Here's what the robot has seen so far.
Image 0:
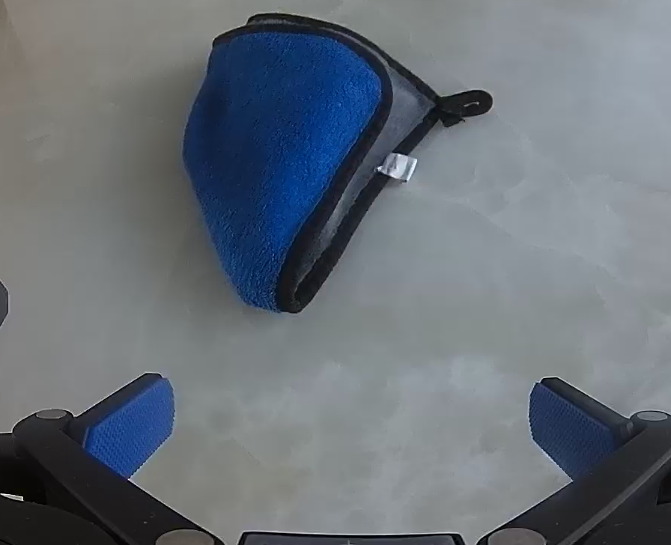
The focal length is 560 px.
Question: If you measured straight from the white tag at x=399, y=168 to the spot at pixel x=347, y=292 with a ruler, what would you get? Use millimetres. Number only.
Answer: 88

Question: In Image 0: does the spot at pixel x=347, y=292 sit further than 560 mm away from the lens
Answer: no

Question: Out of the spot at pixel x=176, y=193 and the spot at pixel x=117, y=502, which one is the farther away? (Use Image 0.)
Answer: spot at pixel x=176, y=193

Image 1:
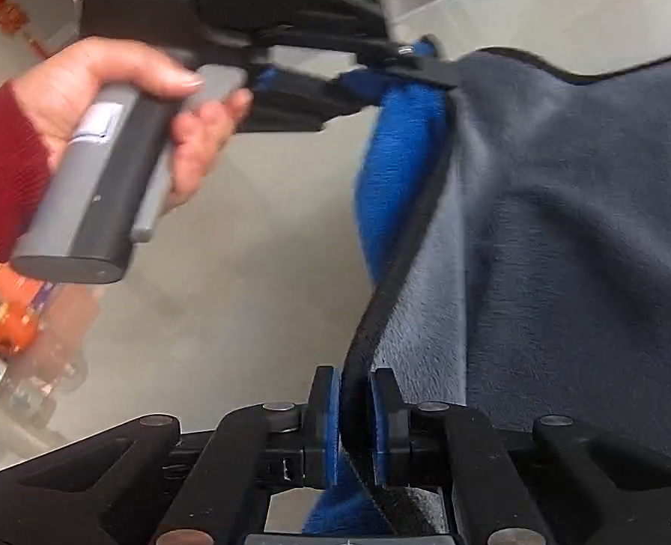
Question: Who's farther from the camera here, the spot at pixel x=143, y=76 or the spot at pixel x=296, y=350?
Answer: spot at pixel x=296, y=350

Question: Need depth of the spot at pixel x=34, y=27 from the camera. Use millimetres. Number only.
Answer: 2909

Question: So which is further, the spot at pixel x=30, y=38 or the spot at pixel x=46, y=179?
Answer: spot at pixel x=30, y=38

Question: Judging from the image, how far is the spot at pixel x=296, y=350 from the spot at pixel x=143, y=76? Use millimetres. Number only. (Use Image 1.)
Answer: 206

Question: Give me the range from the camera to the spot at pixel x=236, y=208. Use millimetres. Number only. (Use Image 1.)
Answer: 595

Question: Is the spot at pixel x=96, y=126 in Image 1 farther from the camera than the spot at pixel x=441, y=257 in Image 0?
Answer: no

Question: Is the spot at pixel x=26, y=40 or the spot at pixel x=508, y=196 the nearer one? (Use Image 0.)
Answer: spot at pixel x=508, y=196

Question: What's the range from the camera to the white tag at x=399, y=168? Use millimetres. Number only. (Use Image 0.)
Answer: 317

